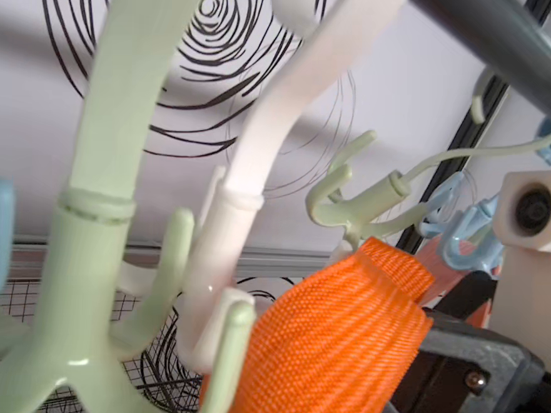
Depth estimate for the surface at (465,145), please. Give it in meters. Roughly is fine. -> 0.77 m.
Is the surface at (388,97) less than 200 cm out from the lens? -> Yes.
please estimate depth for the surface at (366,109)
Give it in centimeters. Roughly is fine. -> 62 cm.
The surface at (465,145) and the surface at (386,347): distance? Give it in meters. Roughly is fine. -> 0.74 m.
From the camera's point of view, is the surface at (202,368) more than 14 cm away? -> No.
